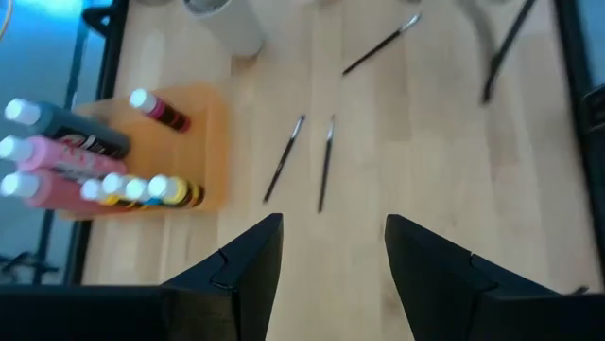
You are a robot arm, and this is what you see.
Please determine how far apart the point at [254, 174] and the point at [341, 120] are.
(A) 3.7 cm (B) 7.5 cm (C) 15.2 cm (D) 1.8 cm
(C)
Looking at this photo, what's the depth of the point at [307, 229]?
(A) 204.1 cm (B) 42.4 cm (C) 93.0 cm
(B)
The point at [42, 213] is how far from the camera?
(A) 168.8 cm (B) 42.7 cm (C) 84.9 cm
(A)
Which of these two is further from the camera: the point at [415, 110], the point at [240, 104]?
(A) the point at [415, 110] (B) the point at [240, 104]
(B)
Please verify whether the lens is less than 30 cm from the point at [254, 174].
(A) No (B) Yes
(A)
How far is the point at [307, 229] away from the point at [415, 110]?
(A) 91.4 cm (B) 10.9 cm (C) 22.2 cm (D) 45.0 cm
(C)
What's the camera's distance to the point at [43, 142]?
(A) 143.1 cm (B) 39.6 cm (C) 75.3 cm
(B)
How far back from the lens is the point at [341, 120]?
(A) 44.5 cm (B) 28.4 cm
(A)
